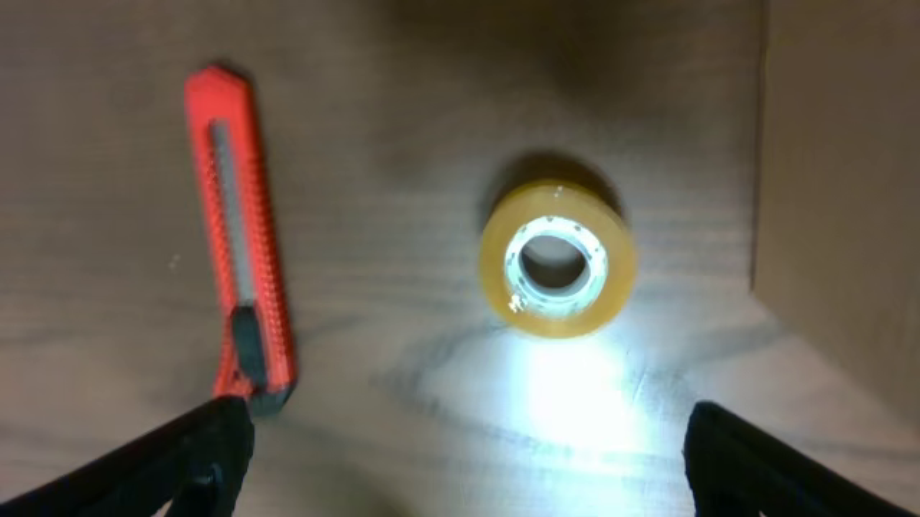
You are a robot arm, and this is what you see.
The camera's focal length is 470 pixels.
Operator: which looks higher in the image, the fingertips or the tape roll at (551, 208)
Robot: the tape roll at (551, 208)
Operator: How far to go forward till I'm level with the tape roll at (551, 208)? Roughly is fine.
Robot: 8 centimetres
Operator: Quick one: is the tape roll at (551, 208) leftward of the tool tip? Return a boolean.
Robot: false
